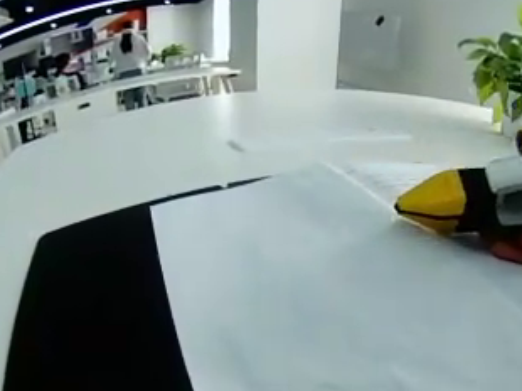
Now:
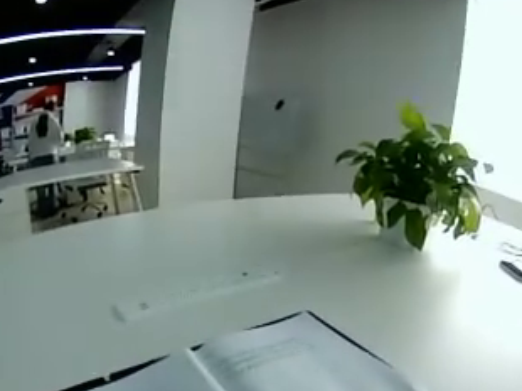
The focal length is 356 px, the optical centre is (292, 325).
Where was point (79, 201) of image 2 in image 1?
hidden
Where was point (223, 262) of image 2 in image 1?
[347, 121]
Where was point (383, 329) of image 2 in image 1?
out of view
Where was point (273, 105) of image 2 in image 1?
[373, 21]
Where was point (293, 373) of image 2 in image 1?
hidden
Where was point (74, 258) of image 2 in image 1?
[179, 118]
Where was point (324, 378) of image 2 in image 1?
hidden
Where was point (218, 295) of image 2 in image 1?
[348, 139]
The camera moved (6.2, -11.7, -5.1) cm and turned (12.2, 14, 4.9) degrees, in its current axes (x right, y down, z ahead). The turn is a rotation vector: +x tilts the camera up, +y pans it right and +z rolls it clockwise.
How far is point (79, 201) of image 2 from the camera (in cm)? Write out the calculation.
In image 1: hidden, so can't triangulate
Estimated depth ~ 357.2 cm
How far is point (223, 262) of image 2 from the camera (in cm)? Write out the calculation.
In image 1: (347, 121)
Lens distortion: too large to triangulate
Estimated depth ~ 67.9 cm
